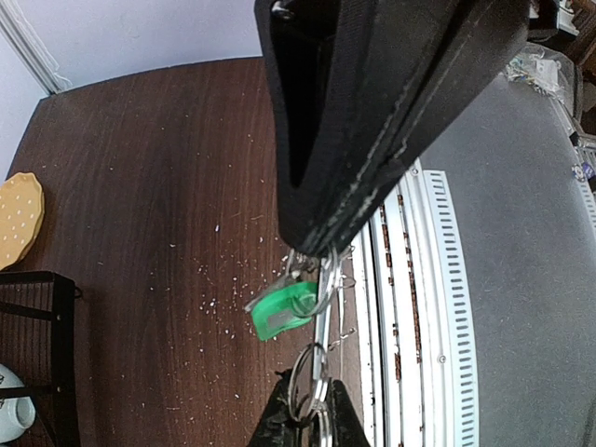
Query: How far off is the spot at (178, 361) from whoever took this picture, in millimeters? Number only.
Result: 354
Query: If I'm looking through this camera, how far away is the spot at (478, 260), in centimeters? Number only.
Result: 40.8
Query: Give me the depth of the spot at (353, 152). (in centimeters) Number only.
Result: 5.9
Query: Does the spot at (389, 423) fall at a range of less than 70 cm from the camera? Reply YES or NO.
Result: YES
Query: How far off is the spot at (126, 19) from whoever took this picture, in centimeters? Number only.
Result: 46.1
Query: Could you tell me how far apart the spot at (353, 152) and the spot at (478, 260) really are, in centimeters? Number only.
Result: 42.8
